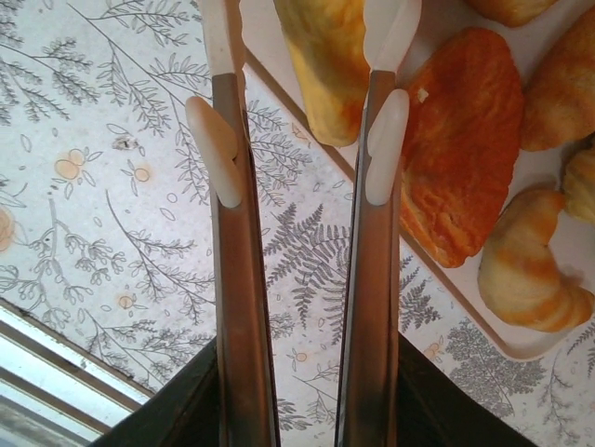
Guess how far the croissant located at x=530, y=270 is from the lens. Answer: Around 24.1 centimetres.
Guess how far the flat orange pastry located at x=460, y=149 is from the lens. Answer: Around 20.0 centimetres.
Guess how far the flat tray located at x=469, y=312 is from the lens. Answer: Around 27.7 centimetres.
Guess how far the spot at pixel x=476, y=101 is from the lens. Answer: Around 20.0 centimetres.
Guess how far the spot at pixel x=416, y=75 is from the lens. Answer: Around 21.5 centimetres.
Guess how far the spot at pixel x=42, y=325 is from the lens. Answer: Around 24.0 centimetres.
